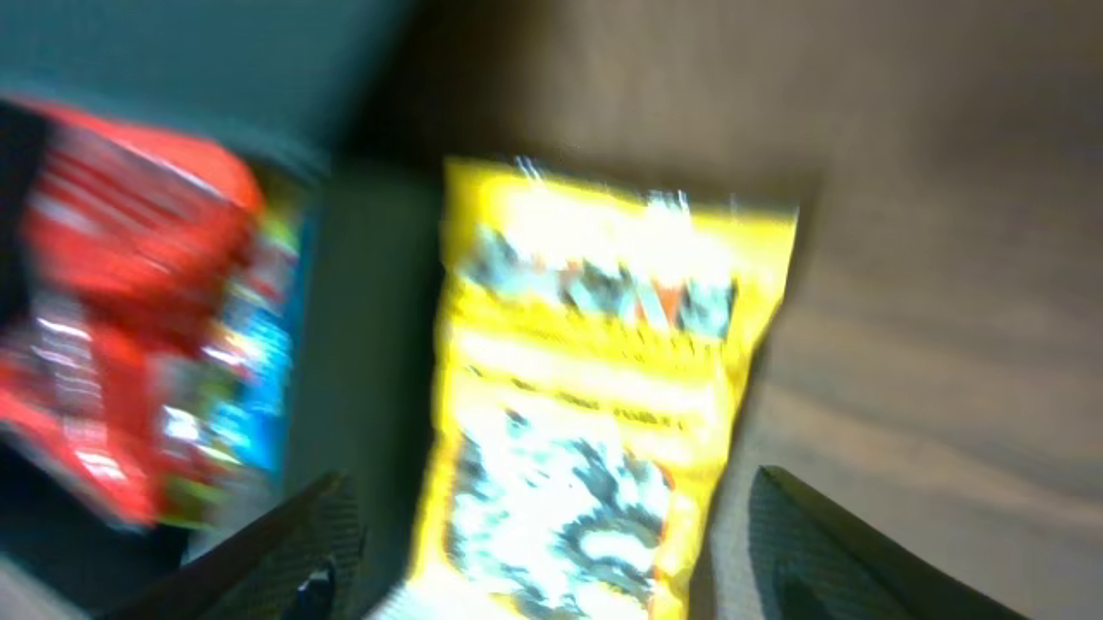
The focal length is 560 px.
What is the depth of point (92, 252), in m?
0.21
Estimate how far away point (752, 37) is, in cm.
17.1
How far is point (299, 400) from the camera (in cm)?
16.6
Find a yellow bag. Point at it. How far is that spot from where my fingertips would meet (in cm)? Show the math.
Where the fingertips would meet: at (545, 512), depth ≈ 9.5 cm
Yellow bag: at (614, 286), depth ≈ 17.4 cm
Ahead = object depth − fingertip depth = 17.4 − 9.5 = 7.9 cm
Right of the fingertips ≈ 2.1 cm
Down from the fingertips ≈ -4.1 cm
Total distance = √(ahead² + right² + down²) = √(7.9² + 2.1² + (-4.1)²) = 9.1 cm
